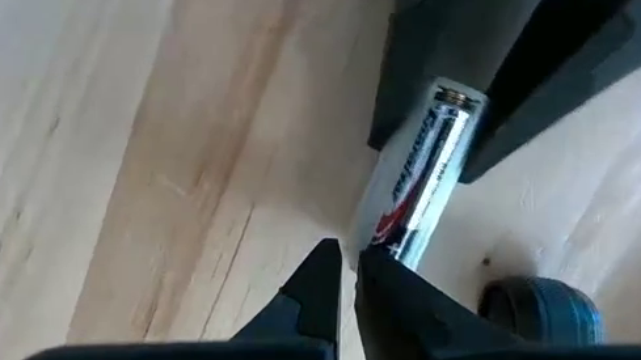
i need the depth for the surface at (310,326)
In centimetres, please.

6 centimetres

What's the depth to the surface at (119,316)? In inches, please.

5 inches

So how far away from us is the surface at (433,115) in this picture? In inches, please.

4 inches

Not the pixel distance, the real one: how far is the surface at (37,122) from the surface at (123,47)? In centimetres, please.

3 centimetres

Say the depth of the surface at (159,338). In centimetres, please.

12 centimetres

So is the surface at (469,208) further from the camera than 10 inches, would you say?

no

